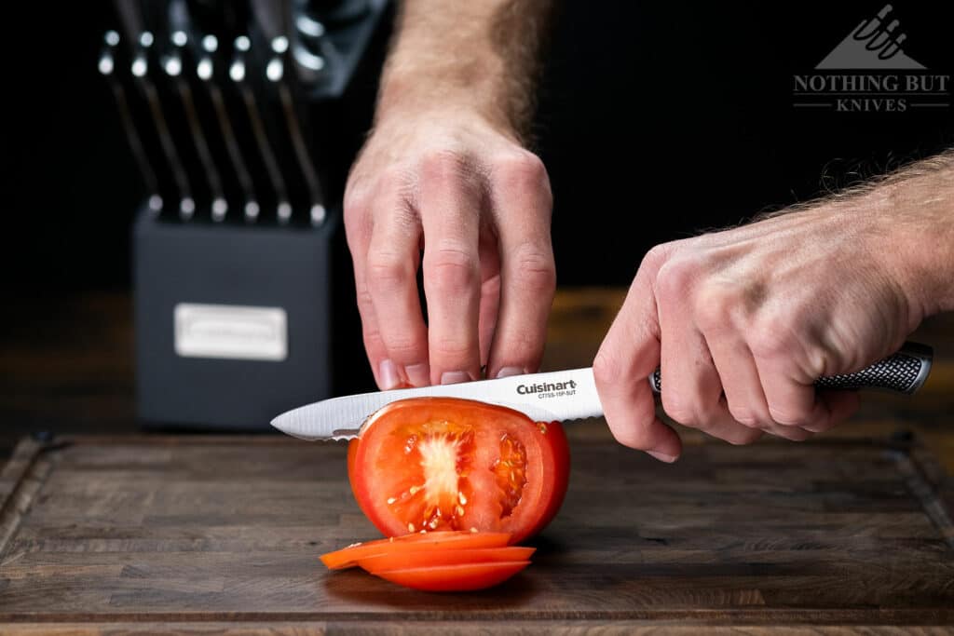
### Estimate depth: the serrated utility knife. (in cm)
75.1 cm

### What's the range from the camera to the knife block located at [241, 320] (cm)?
95.5 cm

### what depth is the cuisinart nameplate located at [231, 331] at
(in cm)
95.7 cm

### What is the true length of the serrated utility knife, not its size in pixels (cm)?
26.1 cm

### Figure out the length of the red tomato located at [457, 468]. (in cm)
8.8 cm

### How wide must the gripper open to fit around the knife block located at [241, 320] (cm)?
11.1 cm

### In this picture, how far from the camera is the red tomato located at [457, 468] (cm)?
76.4 cm

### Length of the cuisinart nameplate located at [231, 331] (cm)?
5.7 cm

